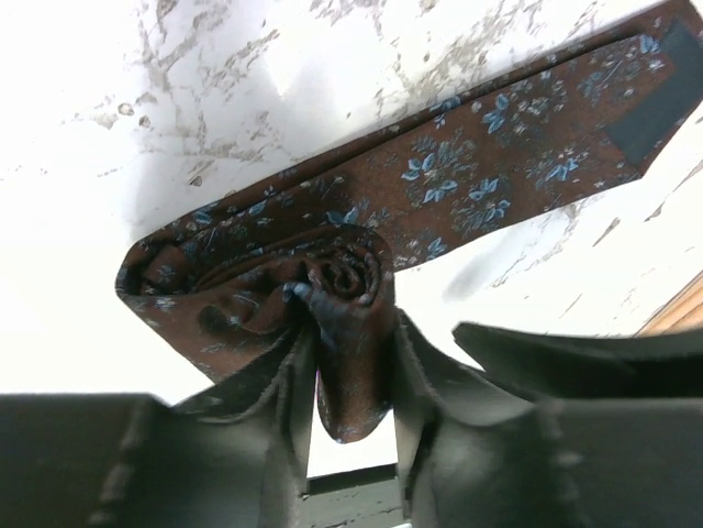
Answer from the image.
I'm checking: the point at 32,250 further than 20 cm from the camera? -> Nope
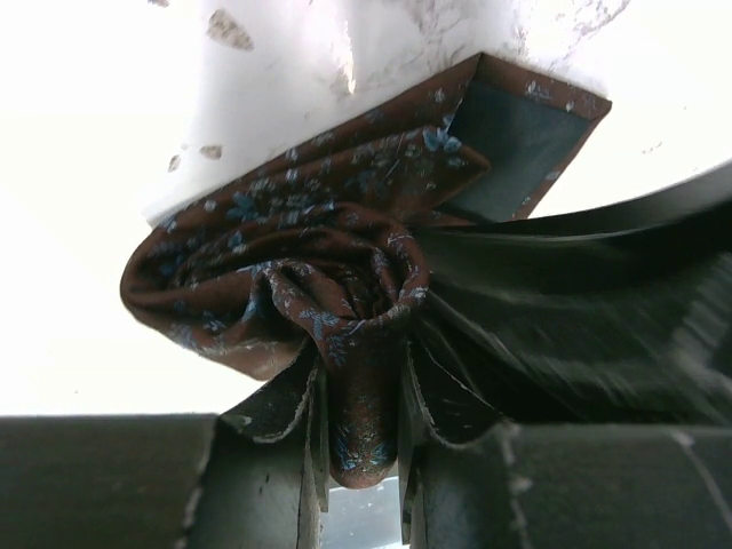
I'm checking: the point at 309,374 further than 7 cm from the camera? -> Yep
